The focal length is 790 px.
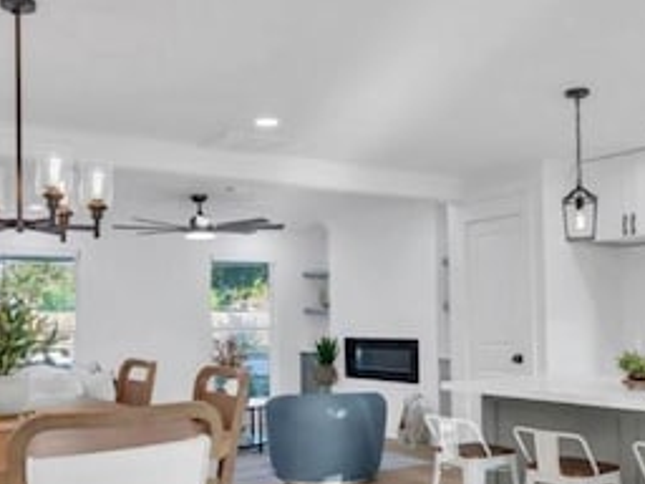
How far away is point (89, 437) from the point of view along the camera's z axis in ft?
5.12

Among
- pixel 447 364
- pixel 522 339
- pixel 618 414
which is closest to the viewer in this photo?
pixel 618 414

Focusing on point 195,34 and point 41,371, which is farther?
point 41,371

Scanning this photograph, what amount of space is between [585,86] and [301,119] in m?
1.54

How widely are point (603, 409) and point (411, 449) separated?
3.78 metres

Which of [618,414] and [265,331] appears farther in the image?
[265,331]

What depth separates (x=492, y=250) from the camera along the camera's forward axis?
629cm

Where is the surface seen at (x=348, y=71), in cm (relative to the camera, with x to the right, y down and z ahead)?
(12, -78, 379)

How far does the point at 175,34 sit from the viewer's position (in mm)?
3299

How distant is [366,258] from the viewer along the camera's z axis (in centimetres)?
832

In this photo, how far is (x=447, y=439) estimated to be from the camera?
3776 millimetres

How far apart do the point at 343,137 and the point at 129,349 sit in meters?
4.26

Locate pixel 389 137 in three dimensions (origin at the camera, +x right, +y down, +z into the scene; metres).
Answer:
(0.42, -0.64, 5.10)

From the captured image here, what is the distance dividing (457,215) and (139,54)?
3.68 meters

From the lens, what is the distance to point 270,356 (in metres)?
9.41

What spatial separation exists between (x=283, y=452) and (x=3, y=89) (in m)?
3.23

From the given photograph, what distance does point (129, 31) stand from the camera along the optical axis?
10.7 feet

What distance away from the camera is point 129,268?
8.36 meters

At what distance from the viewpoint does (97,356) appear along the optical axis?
8.05 m

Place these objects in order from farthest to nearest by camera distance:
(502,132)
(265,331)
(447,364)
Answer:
(265,331) → (447,364) → (502,132)

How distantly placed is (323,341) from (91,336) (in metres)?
2.39

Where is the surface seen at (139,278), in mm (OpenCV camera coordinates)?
(-1946, 411, 8409)
